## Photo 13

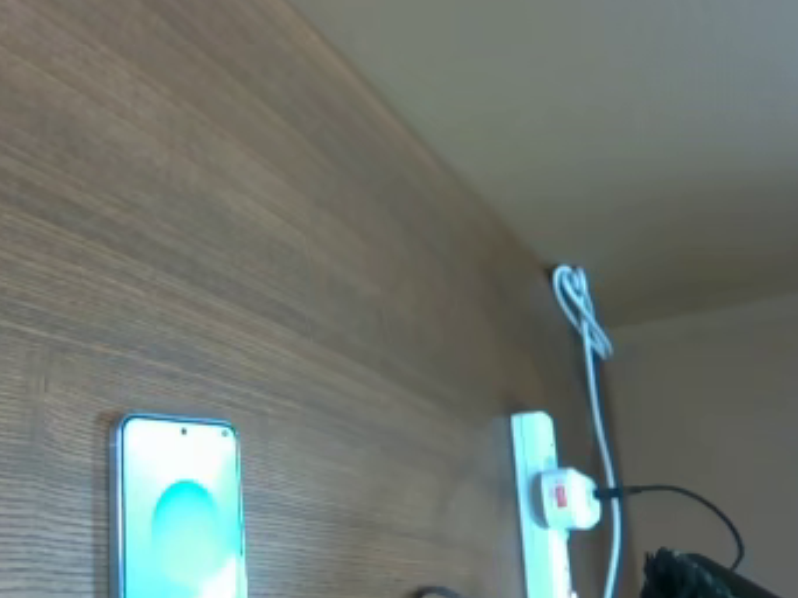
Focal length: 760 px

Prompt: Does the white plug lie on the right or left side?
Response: Right

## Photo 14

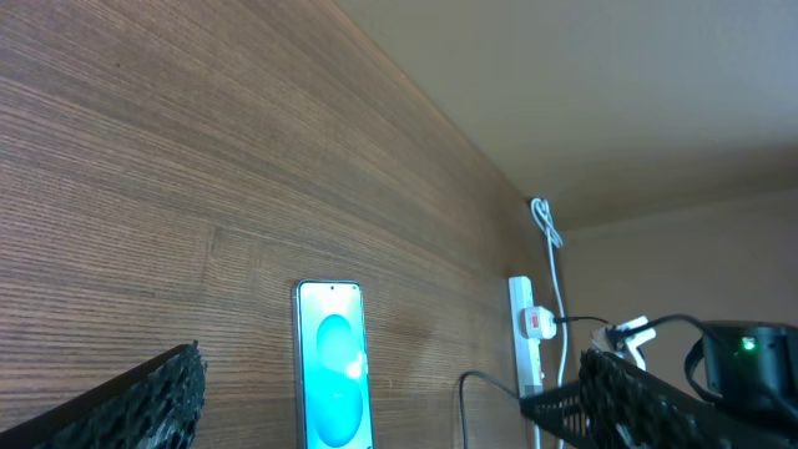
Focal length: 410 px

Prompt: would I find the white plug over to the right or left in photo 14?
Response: Right

